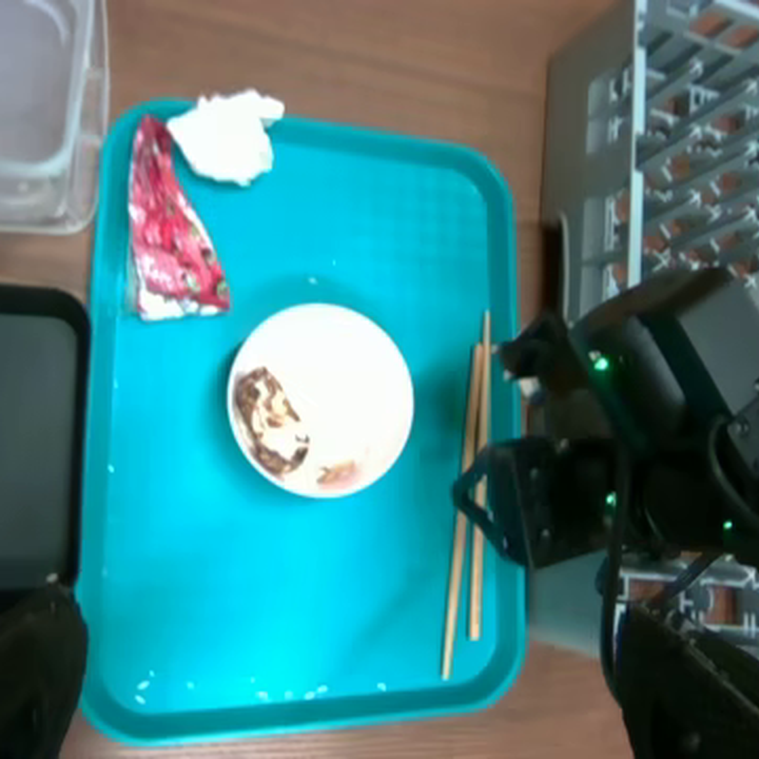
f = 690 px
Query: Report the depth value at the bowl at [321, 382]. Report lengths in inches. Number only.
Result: 18.2
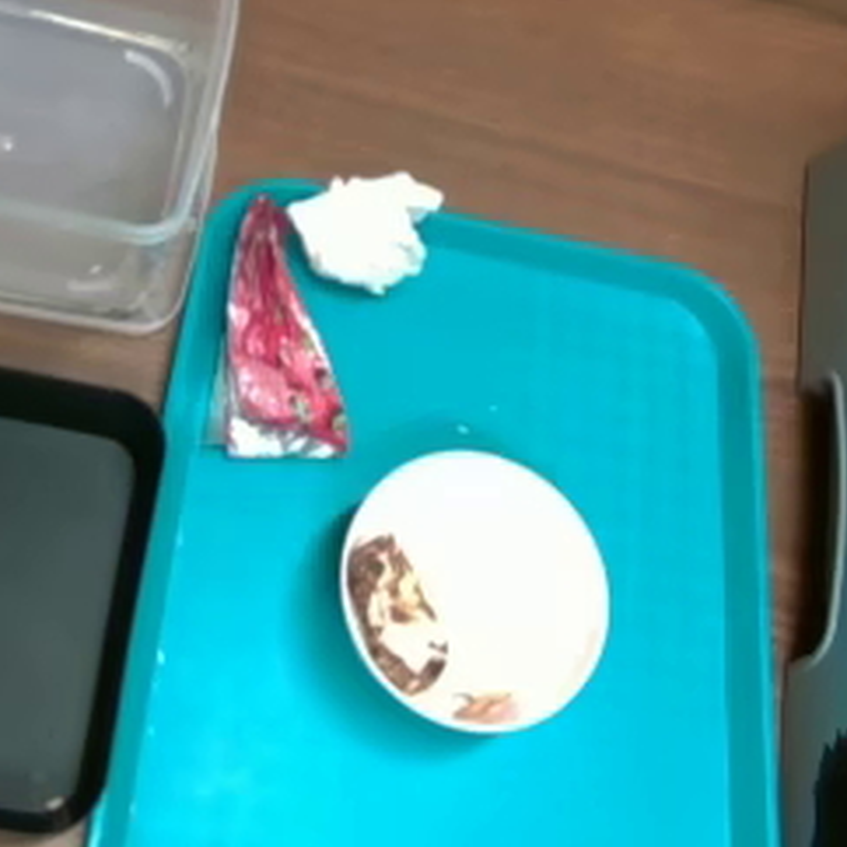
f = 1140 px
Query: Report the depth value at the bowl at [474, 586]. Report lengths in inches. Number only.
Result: 20.3
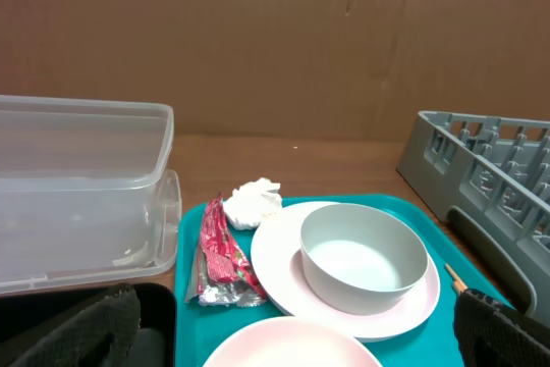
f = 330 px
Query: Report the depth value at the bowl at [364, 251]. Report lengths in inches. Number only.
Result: 14.3
